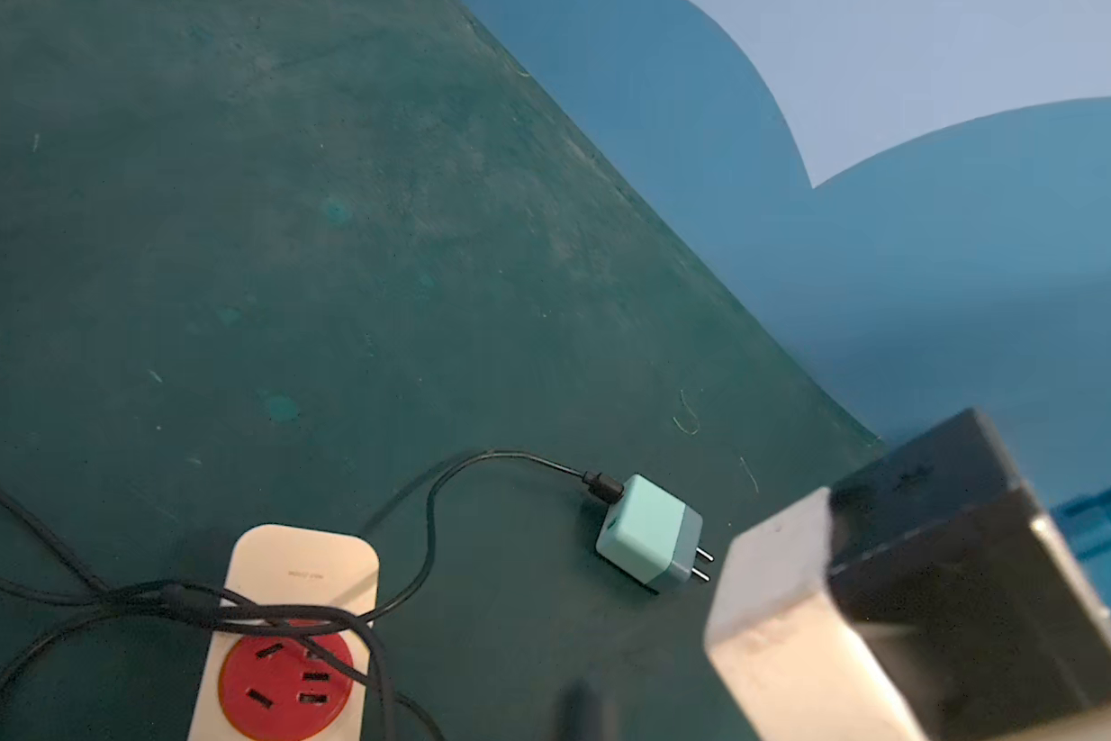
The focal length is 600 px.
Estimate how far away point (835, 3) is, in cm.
37.9
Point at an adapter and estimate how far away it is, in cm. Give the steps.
Position in the image: (648, 538)
Opposite edges: (634, 578), (685, 504)
Apparent size = √((685 - 634)² + (578 - 504)²) = 90 px
Physical size ≈ 4.3 cm
Depth = focal length × physical size / apparent size = 600 × 4.3 / 90 = 28.7 cm
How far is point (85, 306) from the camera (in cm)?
22.2
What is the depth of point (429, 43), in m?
0.39
